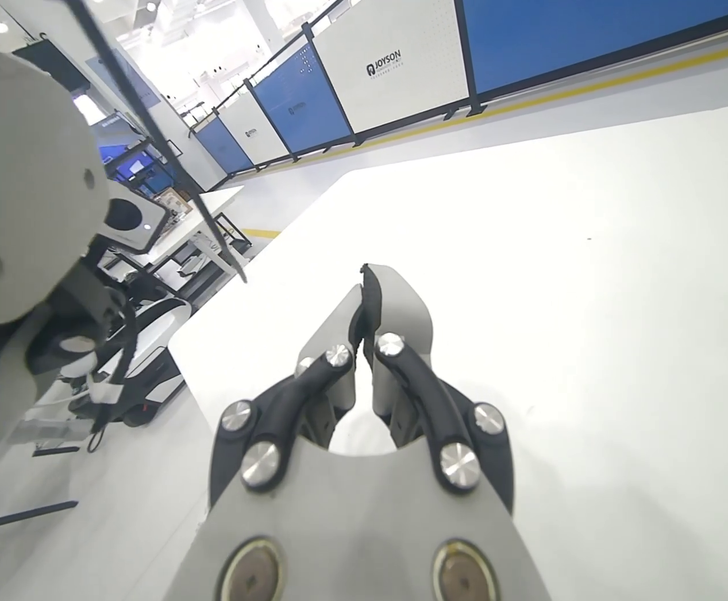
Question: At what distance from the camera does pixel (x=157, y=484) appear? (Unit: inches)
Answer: 54.4in.

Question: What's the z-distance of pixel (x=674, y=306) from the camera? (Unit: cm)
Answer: 16.8cm.

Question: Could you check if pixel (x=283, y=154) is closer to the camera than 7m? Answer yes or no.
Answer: Yes.

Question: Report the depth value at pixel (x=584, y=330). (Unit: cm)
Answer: 19.0cm.

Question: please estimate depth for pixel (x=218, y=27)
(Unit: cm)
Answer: 362.0cm.

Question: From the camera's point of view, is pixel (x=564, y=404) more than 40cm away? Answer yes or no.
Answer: No.

